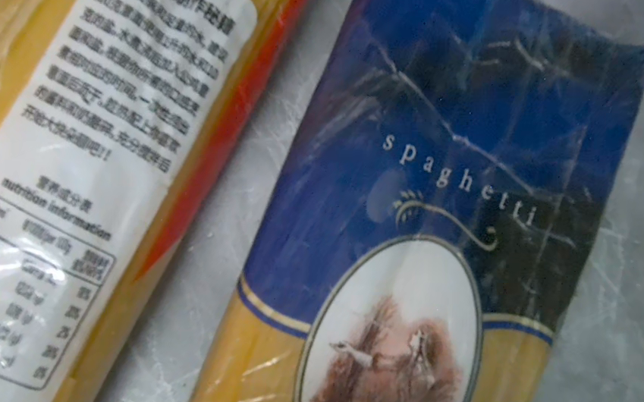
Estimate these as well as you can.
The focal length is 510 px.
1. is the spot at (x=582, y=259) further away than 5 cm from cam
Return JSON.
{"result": true}
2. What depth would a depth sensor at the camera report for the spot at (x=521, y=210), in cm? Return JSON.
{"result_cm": 11.6}
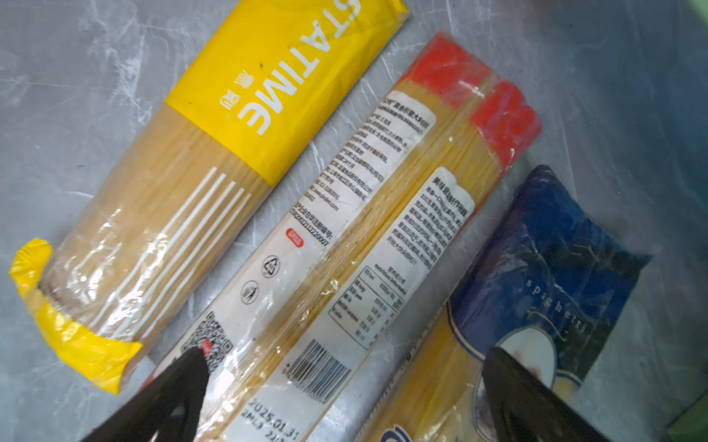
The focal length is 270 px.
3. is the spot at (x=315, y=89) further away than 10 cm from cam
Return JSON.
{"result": true}
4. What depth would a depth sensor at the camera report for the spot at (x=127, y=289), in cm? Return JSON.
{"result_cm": 12.8}
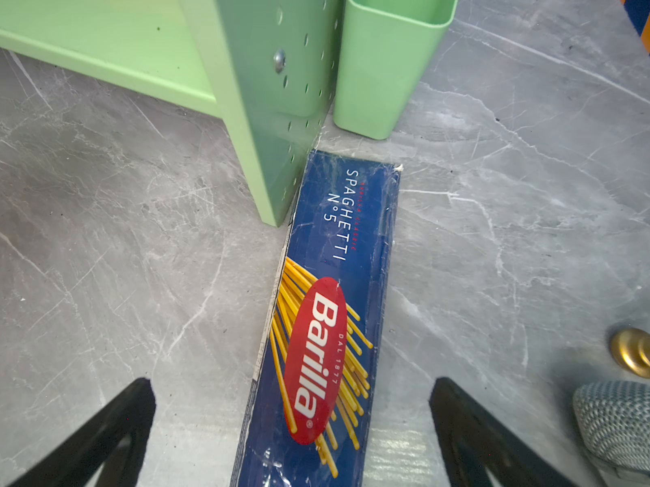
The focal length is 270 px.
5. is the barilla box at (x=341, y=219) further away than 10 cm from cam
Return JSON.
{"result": true}
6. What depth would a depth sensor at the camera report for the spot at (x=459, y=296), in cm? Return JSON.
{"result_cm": 21.8}
